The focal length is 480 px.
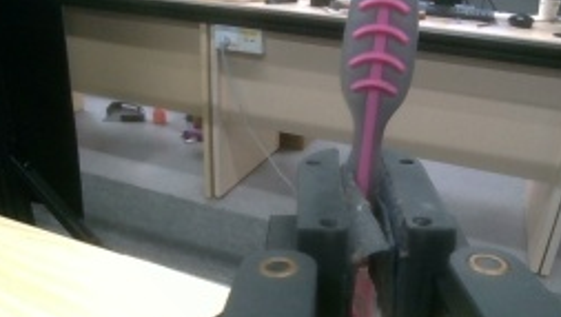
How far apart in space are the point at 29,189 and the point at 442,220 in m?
1.607

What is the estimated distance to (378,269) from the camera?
8.6cm

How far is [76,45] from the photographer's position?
6.180ft

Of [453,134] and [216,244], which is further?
[216,244]

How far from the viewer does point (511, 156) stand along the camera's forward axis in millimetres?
1417

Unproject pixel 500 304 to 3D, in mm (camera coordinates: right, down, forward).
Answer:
(28, 19, 60)

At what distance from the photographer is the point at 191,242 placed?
166.0 centimetres

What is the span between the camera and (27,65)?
132.6 centimetres

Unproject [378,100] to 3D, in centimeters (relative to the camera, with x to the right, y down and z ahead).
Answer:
(1.9, -1.1, 9.3)

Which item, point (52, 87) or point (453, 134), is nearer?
point (52, 87)

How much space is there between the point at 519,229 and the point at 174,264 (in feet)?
4.192

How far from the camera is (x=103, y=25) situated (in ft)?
5.900

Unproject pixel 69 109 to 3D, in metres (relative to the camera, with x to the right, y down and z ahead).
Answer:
(-0.564, -0.132, 1.336)

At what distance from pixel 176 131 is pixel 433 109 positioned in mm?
1470

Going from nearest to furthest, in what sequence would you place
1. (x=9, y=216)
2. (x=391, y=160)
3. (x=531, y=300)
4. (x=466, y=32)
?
(x=531, y=300)
(x=391, y=160)
(x=466, y=32)
(x=9, y=216)

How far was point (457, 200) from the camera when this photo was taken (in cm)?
197.7

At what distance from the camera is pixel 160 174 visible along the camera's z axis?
210.5 centimetres

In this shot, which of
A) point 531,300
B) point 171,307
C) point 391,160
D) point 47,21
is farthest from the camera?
point 47,21

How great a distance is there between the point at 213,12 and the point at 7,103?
716 mm

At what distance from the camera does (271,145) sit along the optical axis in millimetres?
2242

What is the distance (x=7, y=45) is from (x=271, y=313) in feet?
4.886

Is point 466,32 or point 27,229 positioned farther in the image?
point 466,32

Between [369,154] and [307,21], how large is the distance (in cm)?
96.6
